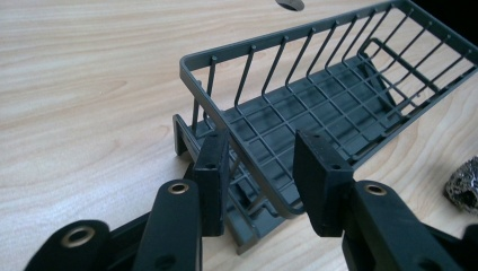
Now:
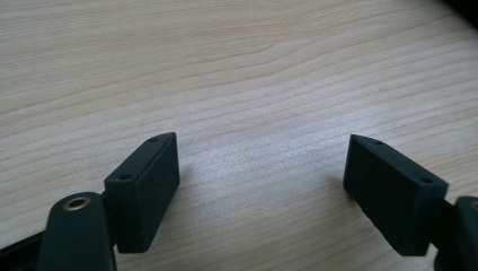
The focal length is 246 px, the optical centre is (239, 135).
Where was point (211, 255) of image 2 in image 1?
out of view
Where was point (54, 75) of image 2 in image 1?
out of view
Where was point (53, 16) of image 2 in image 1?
out of view
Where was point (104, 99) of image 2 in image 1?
out of view
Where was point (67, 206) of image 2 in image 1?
on the gripper
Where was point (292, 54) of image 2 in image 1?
out of view
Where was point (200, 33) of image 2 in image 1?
out of view
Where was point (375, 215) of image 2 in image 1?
on the gripper
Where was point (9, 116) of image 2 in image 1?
out of view
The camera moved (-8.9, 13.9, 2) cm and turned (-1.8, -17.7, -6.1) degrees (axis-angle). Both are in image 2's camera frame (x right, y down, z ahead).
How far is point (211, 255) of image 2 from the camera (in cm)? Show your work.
Match in image 1: out of view, so can't triangulate
Depth by eye ~ 9.7 cm
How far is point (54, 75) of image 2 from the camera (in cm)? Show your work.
Match in image 1: out of view, so can't triangulate
Depth by eye ~ 13.8 cm
